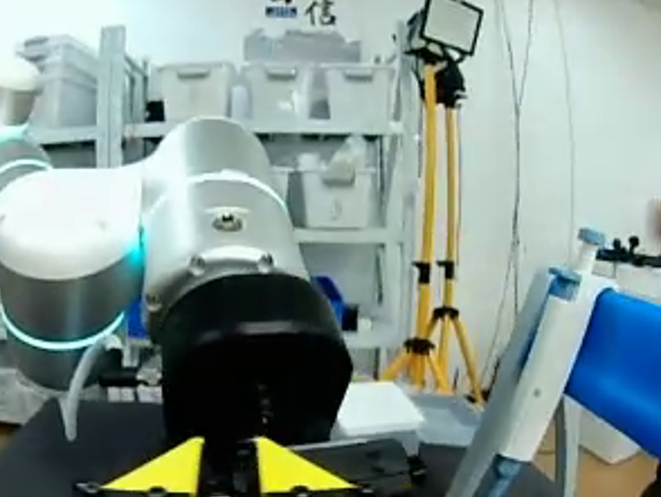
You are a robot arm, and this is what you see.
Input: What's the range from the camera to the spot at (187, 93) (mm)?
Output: roughly 1696 mm
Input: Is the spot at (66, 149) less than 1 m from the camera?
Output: no
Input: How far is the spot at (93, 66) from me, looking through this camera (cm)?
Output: roughly 185.1 cm
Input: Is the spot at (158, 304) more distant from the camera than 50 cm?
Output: no
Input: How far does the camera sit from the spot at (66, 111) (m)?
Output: roughly 1.694 m
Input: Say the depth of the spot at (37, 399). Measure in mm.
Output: roughly 1587 mm
